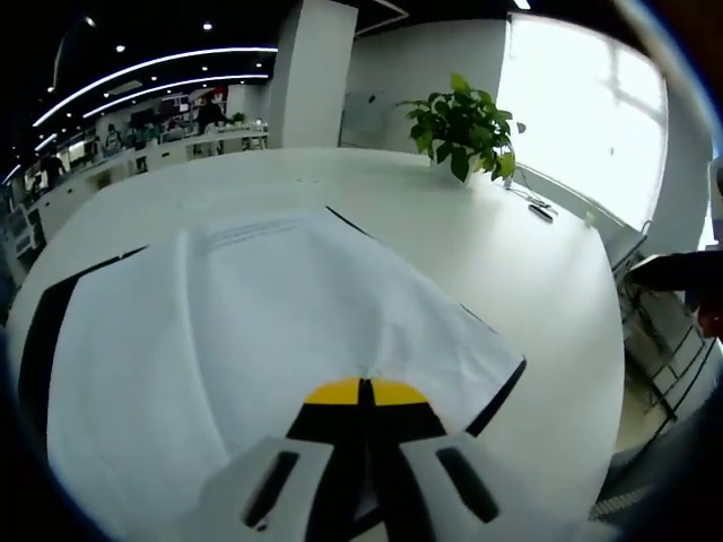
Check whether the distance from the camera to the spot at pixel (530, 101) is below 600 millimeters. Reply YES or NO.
NO
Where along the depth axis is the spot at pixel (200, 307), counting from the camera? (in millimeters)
about 138 millimeters
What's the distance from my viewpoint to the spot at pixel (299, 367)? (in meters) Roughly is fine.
about 0.12 meters
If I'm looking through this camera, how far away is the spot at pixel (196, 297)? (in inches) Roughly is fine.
about 6 inches
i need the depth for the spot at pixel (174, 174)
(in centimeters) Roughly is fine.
about 48 centimeters
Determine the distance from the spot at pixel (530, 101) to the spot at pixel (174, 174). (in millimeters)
about 2599 millimeters
